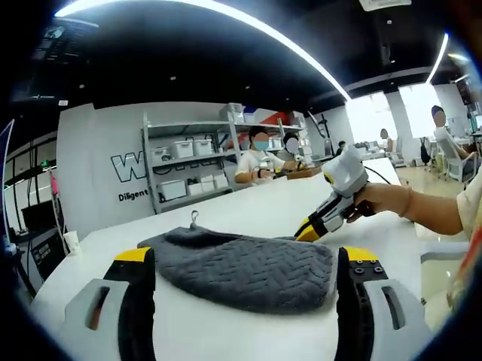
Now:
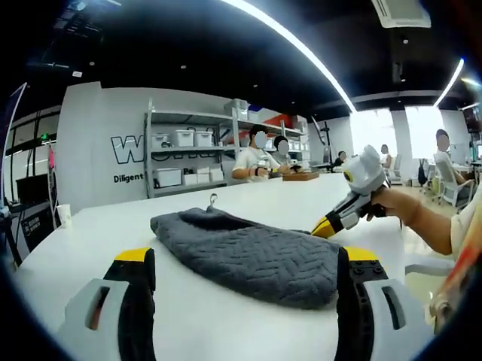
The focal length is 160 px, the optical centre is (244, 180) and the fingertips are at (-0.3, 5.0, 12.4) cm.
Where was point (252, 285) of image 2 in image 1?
[244, 299]
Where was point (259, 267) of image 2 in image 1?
[248, 281]
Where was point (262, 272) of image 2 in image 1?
[251, 285]
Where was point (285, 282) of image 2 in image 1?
[275, 292]
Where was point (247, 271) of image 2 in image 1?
[237, 287]
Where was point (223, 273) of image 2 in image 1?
[214, 291]
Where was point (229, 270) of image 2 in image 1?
[219, 287]
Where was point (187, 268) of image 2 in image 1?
[180, 290]
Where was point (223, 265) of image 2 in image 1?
[213, 284]
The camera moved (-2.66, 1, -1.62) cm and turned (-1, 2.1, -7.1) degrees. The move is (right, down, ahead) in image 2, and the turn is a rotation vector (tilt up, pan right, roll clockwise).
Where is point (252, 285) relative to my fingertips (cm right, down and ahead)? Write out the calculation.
Same point in image 1: (244, 299)
Lens distortion: too large to triangulate
Depth ≈ 14.9 cm
Right of the camera ≈ 0.9 cm
Down from the camera ≈ 11.7 cm
Offset = (right, down, depth) - fingertips = (0.9, 11.7, 14.9) - (-0.3, 5.0, 12.4) = (1.2, 6.7, 2.5) cm
Would closing now pinch that exact spot? no
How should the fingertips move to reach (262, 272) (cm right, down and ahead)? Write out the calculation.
Same point in image 1: (251, 285)
Lens distortion: too large to triangulate
Depth ≈ 15.8 cm
Right of the camera ≈ 2.1 cm
Down from the camera ≈ 10.5 cm
Offset = (right, down, depth) - fingertips = (2.1, 10.5, 15.8) - (-0.3, 5.0, 12.4) = (2.4, 5.5, 3.4) cm
Would closing now pinch that exact spot? no
